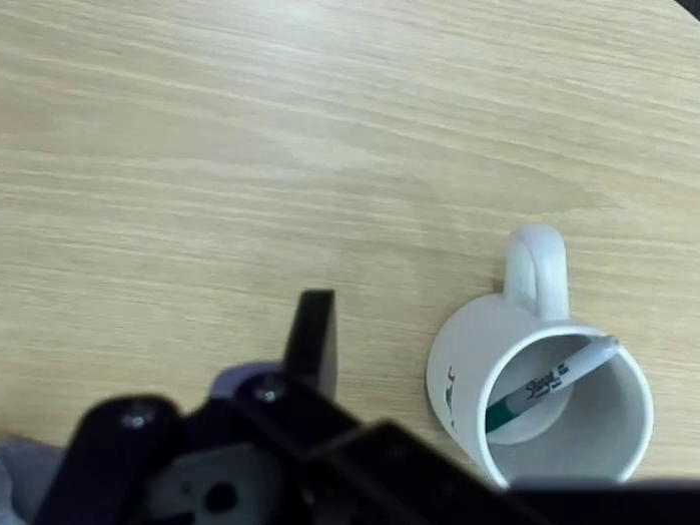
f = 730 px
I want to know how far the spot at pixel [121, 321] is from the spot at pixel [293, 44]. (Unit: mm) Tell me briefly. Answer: About 185 mm, straight-line.
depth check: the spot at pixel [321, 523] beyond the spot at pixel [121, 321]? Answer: No
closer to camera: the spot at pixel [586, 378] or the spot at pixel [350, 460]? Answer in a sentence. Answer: The spot at pixel [350, 460] is nearer.
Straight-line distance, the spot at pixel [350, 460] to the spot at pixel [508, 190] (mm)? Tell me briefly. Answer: About 368 mm, straight-line.
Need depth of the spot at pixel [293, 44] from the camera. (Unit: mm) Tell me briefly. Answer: 424 mm or so.
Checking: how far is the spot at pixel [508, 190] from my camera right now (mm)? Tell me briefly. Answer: About 441 mm from the camera.
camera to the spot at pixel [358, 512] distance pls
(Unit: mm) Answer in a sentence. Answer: The camera is 90 mm from the spot at pixel [358, 512].
